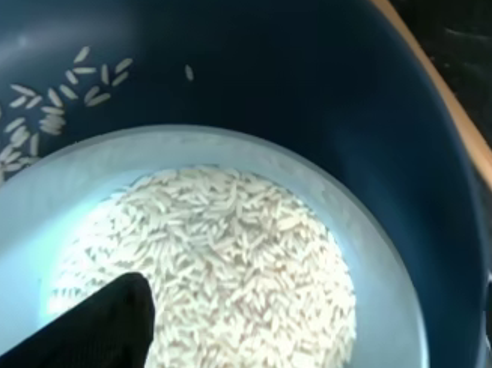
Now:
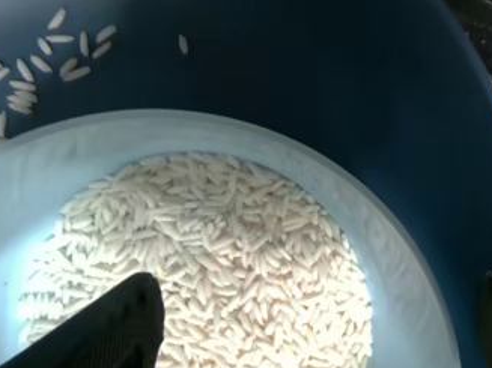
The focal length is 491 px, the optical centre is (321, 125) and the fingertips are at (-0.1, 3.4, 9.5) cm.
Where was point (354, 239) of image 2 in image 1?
[338, 236]
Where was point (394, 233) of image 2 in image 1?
[371, 230]
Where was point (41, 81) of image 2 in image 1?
[68, 107]
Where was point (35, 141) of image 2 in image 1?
[63, 158]
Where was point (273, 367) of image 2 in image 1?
[270, 349]
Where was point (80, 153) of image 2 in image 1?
[102, 167]
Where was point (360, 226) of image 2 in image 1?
[343, 224]
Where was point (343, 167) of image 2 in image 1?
[328, 172]
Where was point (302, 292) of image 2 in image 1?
[294, 283]
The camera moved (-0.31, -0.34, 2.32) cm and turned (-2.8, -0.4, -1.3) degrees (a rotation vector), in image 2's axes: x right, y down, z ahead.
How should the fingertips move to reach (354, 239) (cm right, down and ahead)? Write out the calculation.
Same point in image 1: (338, 236)
Lens distortion: small
Corrected for the turn = (338, 236) rotated by (2.8, 0.4, 1.3) degrees = (339, 211)
Disparity in y = 211 − 239 = -28 px
Pixels from centre = 211 − 125 = 86 px
Depth = (focal length × move down − pixels from centre × move ahead) / disparity = (491 × (-0.34) − 86 × 2.32) / (-28) = (-166.94 − 199.52) / (-28) = -366.46 / (-28) = 13.1 cm
Right of the camera = (x − centre x) × depth / focal length = (354 − 321) × 13.1 / 491 = 0.9 cm
Down from the camera = (y − centre y) × depth / focal length = (239 − 125) × 13.1 / 491 = 3.0 cm
From the fingertips = (right, down, depth) − fingertips = (0.9, 3.0, 13.1) − (-0.1, 3.4, 9.5) = (1.0, -0.4, 3.6) cm
Between the fingers? no
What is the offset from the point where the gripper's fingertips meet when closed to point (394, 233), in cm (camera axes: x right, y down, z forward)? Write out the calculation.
Same point in image 1: (371, 230)
Lens distortion: small
Corrected for the turn = (371, 230) rotated by (2.8, 0.4, 1.3) degrees = (372, 206)
Disparity in y = 206 − 233 = -27 px
Pixels from centre = 206 − 125 = 81 px
Depth = (focal length × move down − pixels from centre × move ahead) / disparity = (491 × (-0.34) − 81 × 2.32) / (-27) = (-166.94 − 187.92) / (-27) = -354.86 / (-27) = 13.1 cm
Right of the camera = (x − centre x) × depth / focal length = (394 − 321) × 13.1 / 491 = 1.9 cm
Down from the camera = (y − centre y) × depth / focal length = (233 − 125) × 13.1 / 491 = 2.9 cm
From the fingertips = (right, down, depth) − fingertips = (1.9, 2.9, 13.1) − (-0.1, 3.4, 9.5) = (2.0, -0.5, 3.6) cm
Between the fingers? no
